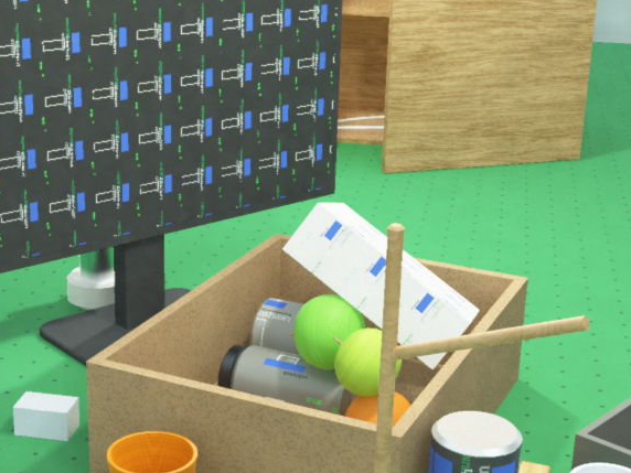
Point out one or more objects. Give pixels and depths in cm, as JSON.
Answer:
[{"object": "monitor", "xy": [104, 116], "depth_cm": 132.3}, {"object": "block", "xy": [46, 416], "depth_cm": 119.4}]

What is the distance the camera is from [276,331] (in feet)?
4.36

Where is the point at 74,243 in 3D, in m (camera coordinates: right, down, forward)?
(-0.265, 0.007, 1.341)

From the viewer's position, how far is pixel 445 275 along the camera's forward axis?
1.36 meters

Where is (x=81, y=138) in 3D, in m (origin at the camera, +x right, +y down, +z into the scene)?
(-0.252, -0.106, 1.310)

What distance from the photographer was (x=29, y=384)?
1.31m

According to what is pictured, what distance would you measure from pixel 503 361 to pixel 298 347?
0.23 m

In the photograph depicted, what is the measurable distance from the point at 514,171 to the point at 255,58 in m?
0.83

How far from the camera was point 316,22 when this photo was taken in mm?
1492

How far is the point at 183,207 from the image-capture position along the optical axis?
1431 mm

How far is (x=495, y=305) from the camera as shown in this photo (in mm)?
1255

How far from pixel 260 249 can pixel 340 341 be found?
0.859 feet

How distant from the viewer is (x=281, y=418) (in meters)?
1.03

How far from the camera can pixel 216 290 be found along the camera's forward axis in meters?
1.29
